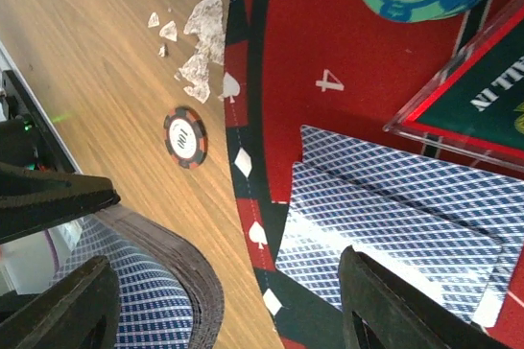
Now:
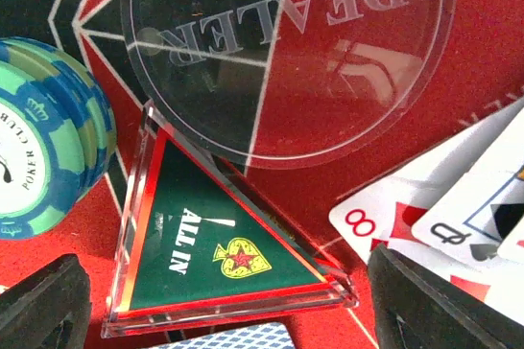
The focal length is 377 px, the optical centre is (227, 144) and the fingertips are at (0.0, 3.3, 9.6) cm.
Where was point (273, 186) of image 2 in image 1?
out of view
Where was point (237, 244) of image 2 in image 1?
out of view
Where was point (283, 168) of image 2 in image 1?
out of view
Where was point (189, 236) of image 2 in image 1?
[509, 81]
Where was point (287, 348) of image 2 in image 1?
out of view
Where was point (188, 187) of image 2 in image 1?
out of view
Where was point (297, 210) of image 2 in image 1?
out of view
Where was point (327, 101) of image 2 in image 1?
out of view
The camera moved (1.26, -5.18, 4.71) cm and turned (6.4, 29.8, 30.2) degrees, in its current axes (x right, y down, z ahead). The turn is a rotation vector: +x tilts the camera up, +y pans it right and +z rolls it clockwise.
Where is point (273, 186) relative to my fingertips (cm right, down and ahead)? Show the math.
In image 1: out of view, so can't triangulate
Estimated depth ≈ 9.1 cm
Right of the camera = (x − centre x) × depth ÷ focal length = (273 − 227) × 9.1 ÷ 377 = 1.1 cm
Down from the camera = (y − centre y) × depth ÷ focal length = (186 − 144) × 9.1 ÷ 377 = 1.0 cm
Offset = (right, down, depth) − fingertips = (1.1, 1.0, 9.1) − (0.0, 3.3, 9.6) = (1.1, -2.3, -0.5) cm
Between the fingers? no
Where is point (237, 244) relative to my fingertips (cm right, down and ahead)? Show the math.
In image 1: out of view, so can't triangulate
Estimated depth ≈ 9.2 cm
Right of the camera = (x − centre x) × depth ÷ focal length = (237 − 227) × 9.2 ÷ 377 = 0.2 cm
Down from the camera = (y − centre y) × depth ÷ focal length = (244 − 144) × 9.2 ÷ 377 = 2.4 cm
Offset = (right, down, depth) − fingertips = (0.2, 2.4, 9.2) − (0.0, 3.3, 9.6) = (0.2, -0.9, -0.4) cm
Between the fingers? yes
